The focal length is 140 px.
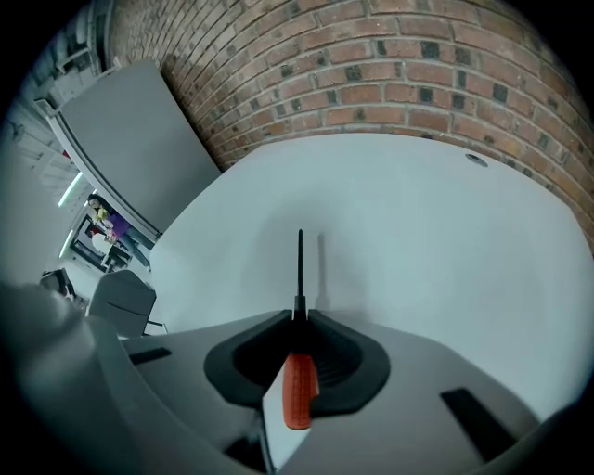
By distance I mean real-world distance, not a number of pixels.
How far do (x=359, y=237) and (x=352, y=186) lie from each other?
101 millimetres

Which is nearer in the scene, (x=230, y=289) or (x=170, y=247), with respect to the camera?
(x=230, y=289)

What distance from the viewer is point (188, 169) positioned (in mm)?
587

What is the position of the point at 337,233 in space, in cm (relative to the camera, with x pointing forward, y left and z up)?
(16.2, -4.4, 0.9)

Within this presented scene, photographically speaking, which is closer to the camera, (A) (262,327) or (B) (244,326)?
(A) (262,327)

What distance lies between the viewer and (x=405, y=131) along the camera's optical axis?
269 millimetres

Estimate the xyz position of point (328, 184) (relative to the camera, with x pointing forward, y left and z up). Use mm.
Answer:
(225, -47, 97)

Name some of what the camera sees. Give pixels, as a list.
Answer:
- white table (436, 231)
- screwdriver (299, 385)

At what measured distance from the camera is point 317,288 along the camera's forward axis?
5.15 inches

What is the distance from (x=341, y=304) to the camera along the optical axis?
116 millimetres

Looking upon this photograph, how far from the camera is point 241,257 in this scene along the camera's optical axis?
18.5 centimetres

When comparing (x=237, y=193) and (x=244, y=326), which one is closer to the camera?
(x=244, y=326)

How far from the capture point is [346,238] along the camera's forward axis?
0.505 ft

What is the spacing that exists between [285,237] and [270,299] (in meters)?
0.08

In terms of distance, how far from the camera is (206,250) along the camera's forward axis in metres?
0.22

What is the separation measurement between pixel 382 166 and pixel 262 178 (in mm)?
264

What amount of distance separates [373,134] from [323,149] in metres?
0.16

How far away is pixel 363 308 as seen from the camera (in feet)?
0.35
